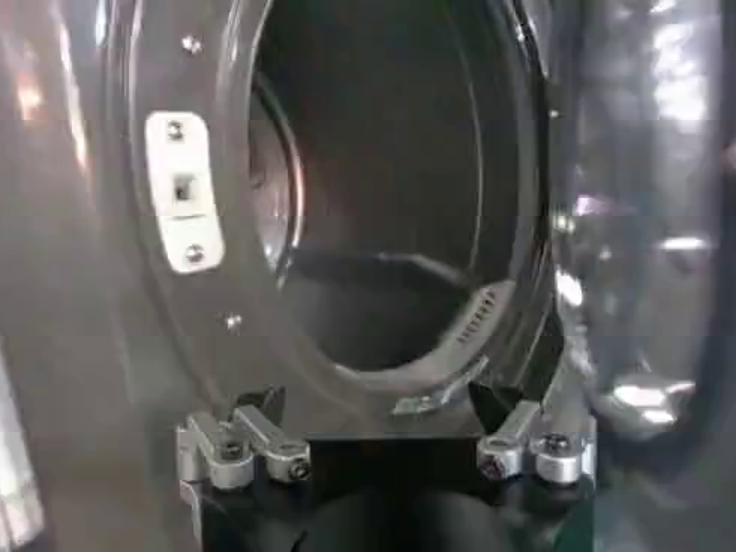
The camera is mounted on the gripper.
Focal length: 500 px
[request] Tell me the distance from the viewpoint to the dark drum at x=390, y=195.
[reply] 0.884 metres
[request] From the camera, how far is the surface at x=78, y=312?
[reply] 0.231 metres
[request] Which is at a greater distance from the camera, the surface at x=11, y=269 or the surface at x=207, y=363?
[reply] the surface at x=207, y=363
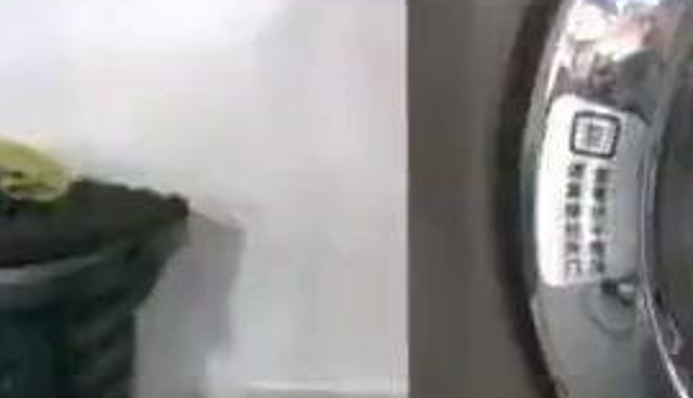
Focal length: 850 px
[request] Tell me the distance from the viewpoint to the surface at x=145, y=78.
[reply] 1.303 metres
[request] From the camera, how far is the surface at x=419, y=304?
[reply] 0.529 metres
[request] Which is at a greater distance from the camera, the surface at x=91, y=386 or the surface at x=660, y=358?
[reply] the surface at x=91, y=386
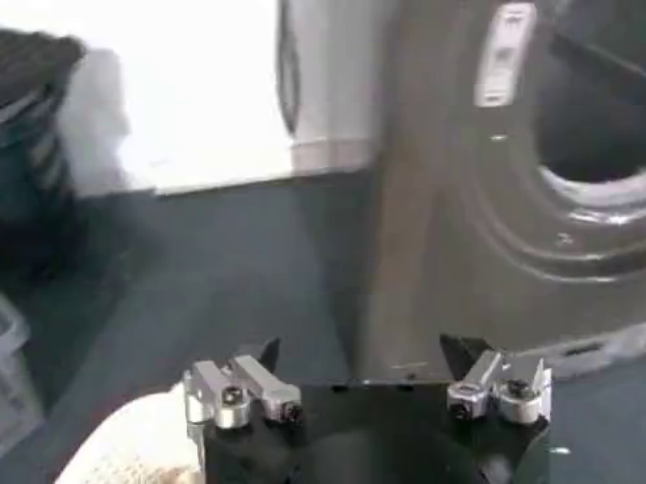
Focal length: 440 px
[request] Tell me the distance from the viewpoint to the surface at x=29, y=195.
[reply] 0.826 metres
[request] From the camera, how far is the surface at x=86, y=130?
[reply] 1.031 metres
[request] Which is at a greater distance from the camera, the surface at x=376, y=54 or the surface at x=309, y=322?
[reply] the surface at x=309, y=322
